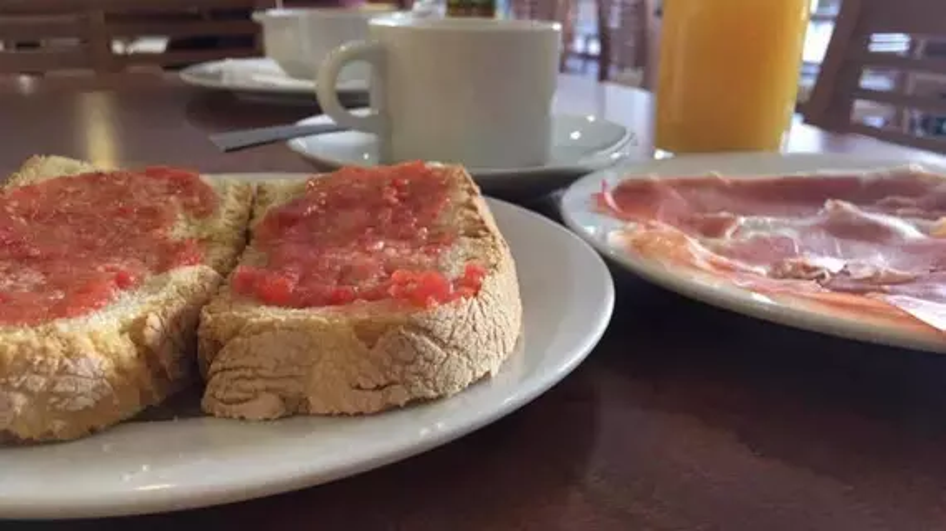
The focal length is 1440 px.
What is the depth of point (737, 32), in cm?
66.0
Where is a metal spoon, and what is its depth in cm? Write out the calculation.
Location: (268, 135)
Endpoints: (213, 141), (344, 128)
Size in pixels = sqrt((344 - 213)^2 + (141 - 128)^2) = 132 px
Actual size ≈ 5.9 cm
Distance = focal length * actual size / size in pixels = 1440 * 5.9 / 132 = 64.4 cm
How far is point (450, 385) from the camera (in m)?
0.382
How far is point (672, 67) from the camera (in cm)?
68.7
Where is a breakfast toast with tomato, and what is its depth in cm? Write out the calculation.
Location: (362, 296)
Endpoints: (199, 362), (502, 239)
Size in pixels = sqrt((502 - 199)^2 + (362 - 239)^2) = 327 px
Actual size ≈ 9.0 cm
Distance = focal length * actual size / size in pixels = 1440 * 9.0 / 327 = 39.6 cm
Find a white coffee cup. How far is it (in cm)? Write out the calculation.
Location: (453, 88)
Endpoints: (316, 83), (553, 95)
Size in pixels = sqrt((553 - 316)^2 + (95 - 83)^2) = 237 px
Actual size ≈ 9.8 cm
Distance = focal length * actual size / size in pixels = 1440 * 9.8 / 237 = 59.5 cm
